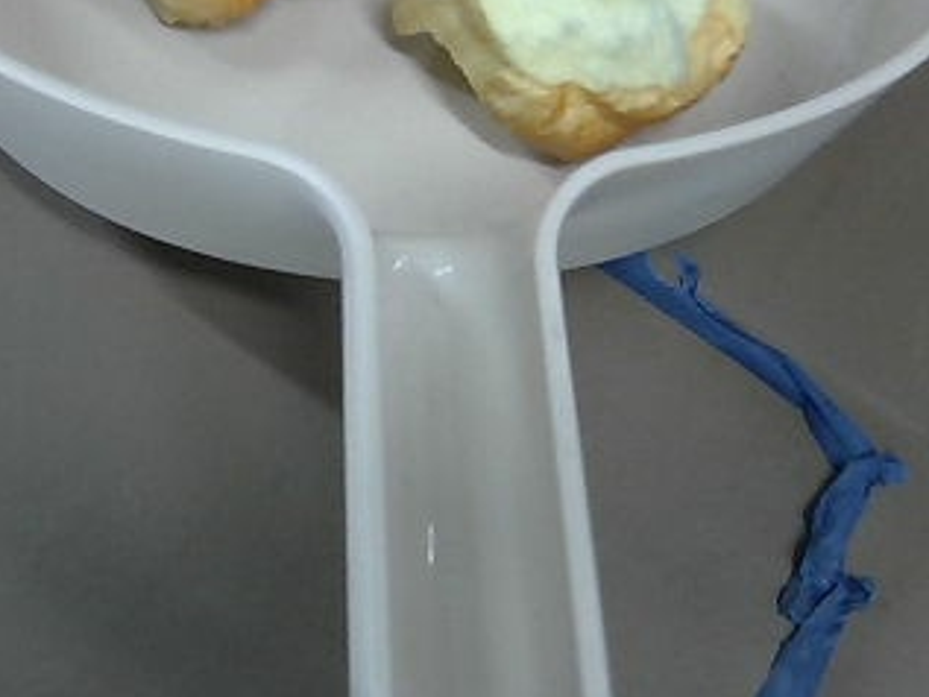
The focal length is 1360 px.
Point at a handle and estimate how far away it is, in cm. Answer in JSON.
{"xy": [476, 616], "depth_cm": 15.9}
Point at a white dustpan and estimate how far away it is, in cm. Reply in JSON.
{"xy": [423, 197], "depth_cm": 26.0}
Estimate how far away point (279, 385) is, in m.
0.281
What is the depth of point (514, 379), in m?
0.175
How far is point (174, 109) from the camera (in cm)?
26.6
